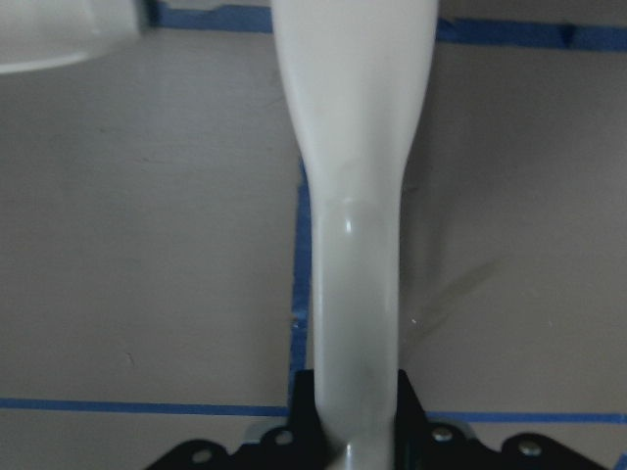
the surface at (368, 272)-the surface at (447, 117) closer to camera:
surface at (368, 272)
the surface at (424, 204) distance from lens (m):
0.222
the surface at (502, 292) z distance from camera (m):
0.248
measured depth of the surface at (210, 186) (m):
0.216
